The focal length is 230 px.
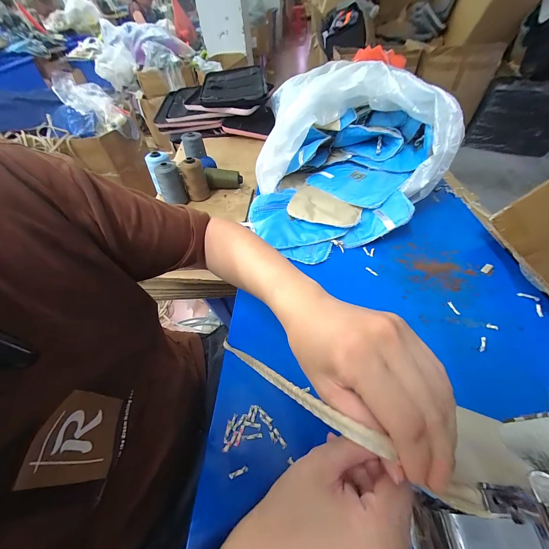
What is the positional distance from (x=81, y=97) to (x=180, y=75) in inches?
30.34

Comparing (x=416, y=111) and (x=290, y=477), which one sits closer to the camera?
(x=290, y=477)

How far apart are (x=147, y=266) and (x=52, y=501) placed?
21.9 centimetres

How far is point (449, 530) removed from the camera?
0.437ft

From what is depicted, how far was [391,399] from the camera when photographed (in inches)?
4.84

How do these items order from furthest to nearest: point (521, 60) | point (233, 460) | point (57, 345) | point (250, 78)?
point (521, 60) > point (250, 78) > point (233, 460) > point (57, 345)

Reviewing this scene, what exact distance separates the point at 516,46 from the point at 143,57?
9.371 feet

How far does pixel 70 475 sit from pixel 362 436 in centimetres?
26.4

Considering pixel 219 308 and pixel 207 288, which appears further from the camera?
pixel 219 308

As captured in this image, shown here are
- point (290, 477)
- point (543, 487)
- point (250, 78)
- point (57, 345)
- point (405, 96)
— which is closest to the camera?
point (543, 487)

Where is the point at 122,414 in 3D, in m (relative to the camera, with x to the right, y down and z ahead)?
(-0.174, 0.160, 0.268)

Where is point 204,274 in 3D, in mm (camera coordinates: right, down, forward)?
(-162, -1, 541)

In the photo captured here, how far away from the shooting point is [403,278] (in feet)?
1.525

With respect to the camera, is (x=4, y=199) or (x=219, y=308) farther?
(x=219, y=308)

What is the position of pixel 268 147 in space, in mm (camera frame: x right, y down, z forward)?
(-15, -301, 554)

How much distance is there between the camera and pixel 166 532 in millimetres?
292

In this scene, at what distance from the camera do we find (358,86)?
0.506 m

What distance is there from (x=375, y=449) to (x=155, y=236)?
0.917 ft

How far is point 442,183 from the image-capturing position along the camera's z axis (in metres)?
0.649

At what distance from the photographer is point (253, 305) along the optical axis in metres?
0.417

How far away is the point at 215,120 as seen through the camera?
38.26 inches

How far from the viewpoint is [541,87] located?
1684 mm

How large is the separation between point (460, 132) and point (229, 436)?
0.669m
